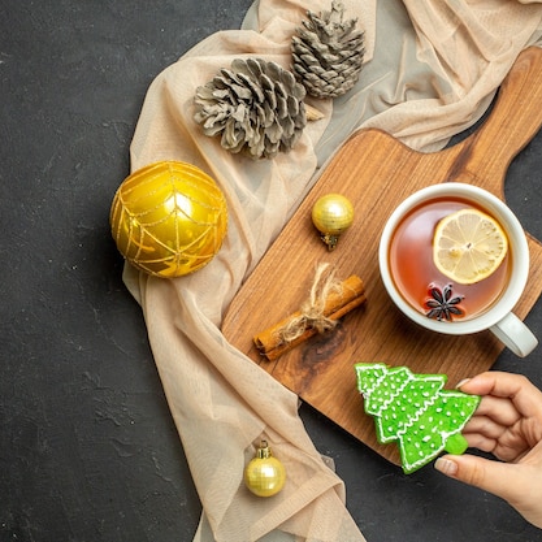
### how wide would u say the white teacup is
Something like 3.7 inches.

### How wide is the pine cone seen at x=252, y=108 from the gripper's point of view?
It measures about 2.4 inches.

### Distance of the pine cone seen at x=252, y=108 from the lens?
Depth: 34.6 inches.

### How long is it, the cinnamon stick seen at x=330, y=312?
Around 3.2 inches long.

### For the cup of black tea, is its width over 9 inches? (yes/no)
No

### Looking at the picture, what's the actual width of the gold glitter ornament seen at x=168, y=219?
2.9 inches wide.

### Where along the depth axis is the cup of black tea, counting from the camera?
It's about 33.3 inches away.

